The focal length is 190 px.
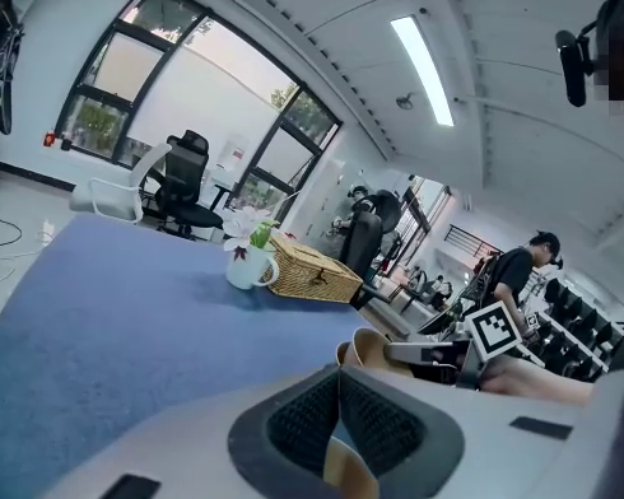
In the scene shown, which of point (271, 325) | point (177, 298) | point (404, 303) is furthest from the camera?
point (404, 303)

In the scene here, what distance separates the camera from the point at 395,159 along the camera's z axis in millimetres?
3526

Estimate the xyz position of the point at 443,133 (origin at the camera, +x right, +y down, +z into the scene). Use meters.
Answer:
(1.756, -1.673, 2.112)

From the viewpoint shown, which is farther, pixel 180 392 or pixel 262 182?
pixel 262 182

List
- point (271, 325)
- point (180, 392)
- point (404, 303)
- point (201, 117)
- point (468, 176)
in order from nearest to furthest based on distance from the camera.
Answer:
point (180, 392)
point (271, 325)
point (201, 117)
point (468, 176)
point (404, 303)

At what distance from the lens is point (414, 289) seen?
9.637 feet

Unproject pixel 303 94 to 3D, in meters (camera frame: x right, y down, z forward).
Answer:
(-0.185, -2.431, 2.639)

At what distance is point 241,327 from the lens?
0.267 meters

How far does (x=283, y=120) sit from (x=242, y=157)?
3.419ft

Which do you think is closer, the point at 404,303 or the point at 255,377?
the point at 255,377

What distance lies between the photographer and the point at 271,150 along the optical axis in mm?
2867

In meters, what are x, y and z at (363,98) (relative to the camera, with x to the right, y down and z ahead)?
(0.742, -2.412, 2.594)

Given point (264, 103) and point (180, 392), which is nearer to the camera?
point (180, 392)

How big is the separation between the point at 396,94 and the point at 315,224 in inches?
86.64

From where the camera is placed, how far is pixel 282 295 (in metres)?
0.424

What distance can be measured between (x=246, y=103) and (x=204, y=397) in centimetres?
320.5

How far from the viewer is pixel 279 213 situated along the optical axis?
339.5cm

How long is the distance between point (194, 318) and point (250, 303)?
0.381ft

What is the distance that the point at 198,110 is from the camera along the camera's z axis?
2.080m

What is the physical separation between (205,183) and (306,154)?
1785 mm

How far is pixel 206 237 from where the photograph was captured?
2.319m

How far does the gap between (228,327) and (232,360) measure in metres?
0.059

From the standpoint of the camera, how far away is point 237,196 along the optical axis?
2.911 metres
